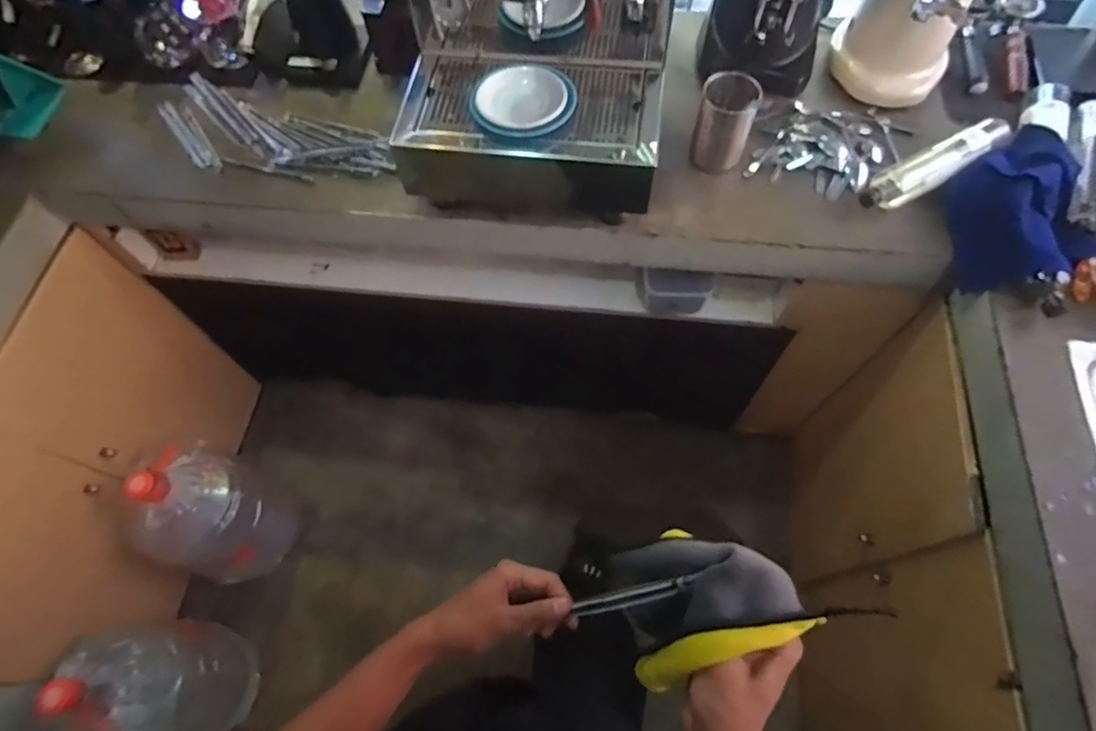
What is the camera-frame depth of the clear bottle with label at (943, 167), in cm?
95.3
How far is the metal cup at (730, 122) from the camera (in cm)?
96.2
